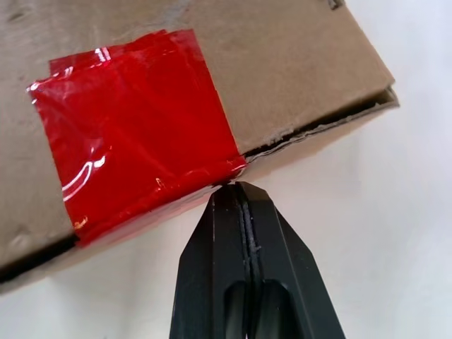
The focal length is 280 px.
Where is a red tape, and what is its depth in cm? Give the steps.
Pixel: (140, 137)
Endpoints: (54, 158), (216, 93)
Span in pixels = sqrt((216 - 54)^2 + (158 - 93)^2) = 175 px
True span ≈ 4.7 cm
Depth = focal length * true span / span in pixels = 280 * 4.7 / 175 = 7.5 cm
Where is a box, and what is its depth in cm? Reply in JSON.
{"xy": [300, 77], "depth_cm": 8.5}
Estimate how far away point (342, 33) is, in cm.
8.5
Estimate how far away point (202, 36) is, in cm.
8.5
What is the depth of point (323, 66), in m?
0.085
